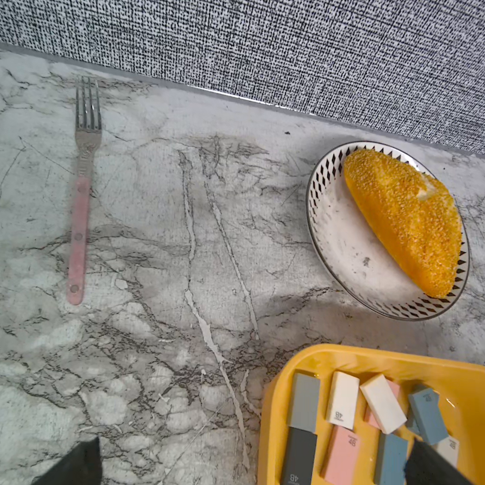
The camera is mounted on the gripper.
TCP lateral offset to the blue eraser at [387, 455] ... 4 cm right
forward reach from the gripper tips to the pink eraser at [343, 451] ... 12 cm
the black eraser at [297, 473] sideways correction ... 4 cm right
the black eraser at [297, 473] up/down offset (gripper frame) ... 16 cm down
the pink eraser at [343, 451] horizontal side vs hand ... Right
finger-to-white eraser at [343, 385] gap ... 22 cm
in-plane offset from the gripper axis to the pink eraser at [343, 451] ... 8 cm right and 16 cm down
